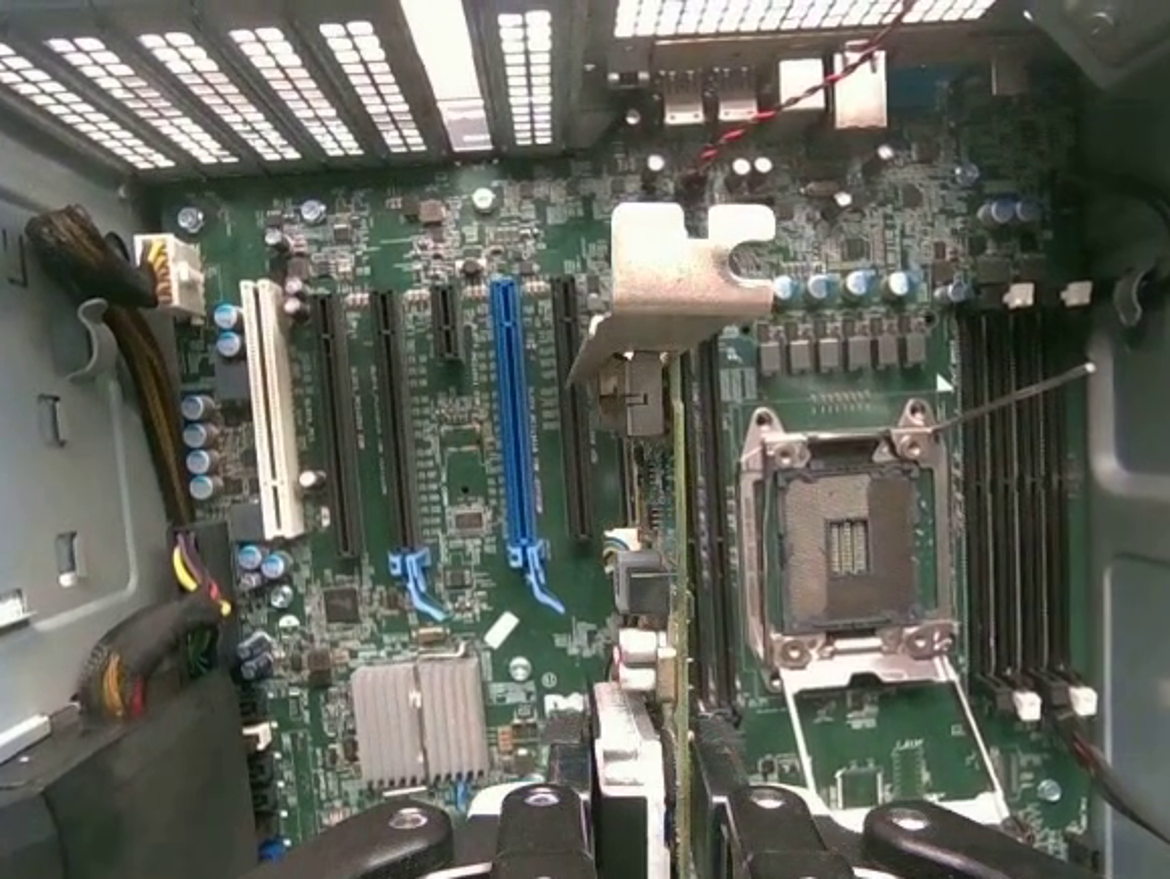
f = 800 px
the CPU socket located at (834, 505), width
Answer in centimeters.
It's about 7.7 centimeters across.
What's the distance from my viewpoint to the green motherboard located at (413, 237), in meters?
Its depth is about 0.274 meters.
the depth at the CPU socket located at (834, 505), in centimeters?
Looks like 28.5 centimeters.
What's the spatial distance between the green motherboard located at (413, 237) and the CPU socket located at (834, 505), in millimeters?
Somewhere around 175 millimeters.
